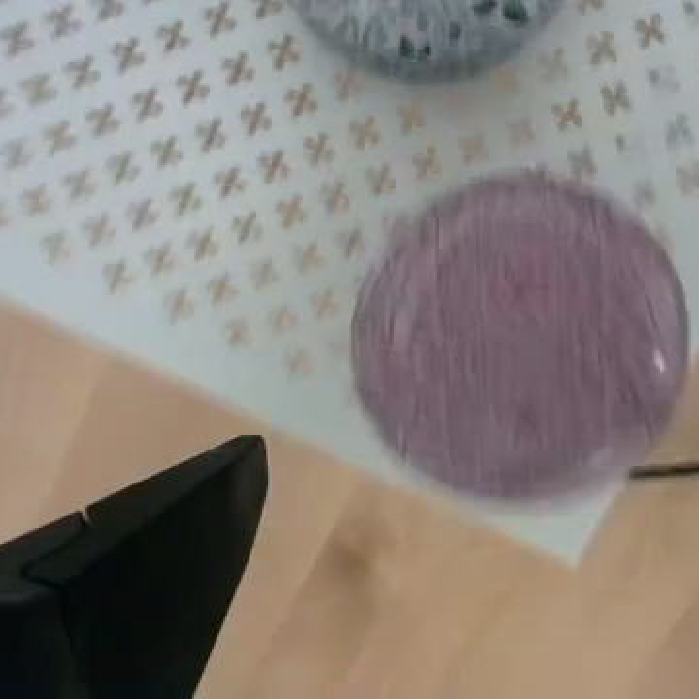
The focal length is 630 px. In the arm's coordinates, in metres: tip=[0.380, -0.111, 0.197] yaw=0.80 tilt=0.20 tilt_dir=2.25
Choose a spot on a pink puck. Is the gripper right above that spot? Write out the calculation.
Pink puck: at (521, 331)
Where the gripper would land: (485, 447)
Error right in the picture: about 0.007 m
Error up in the picture: about 0.022 m
Picture right, in the arm's axes = (cos(yaw), sin(yaw)) = (cos(0.80), sin(0.80)) = (0.697, 0.717)
Picture up, in the arm's axes = (-sin(yaw), cos(yaw)) = (-0.717, 0.697)
Move = error right * picture right + error up * picture up = 0.007 * (0.697, 0.717) + 0.022 * (-0.717, 0.697) = (-0.011, 0.020) m
Target = tip + move = (0.380, -0.111) + (-0.011, 0.020) = (0.369, -0.091) m
Distance to move = sqrt((-0.011)^2 + 0.020^2) = 0.023 m
Lined up (within 0.02 m)? 0.023 >= 0.02, so no
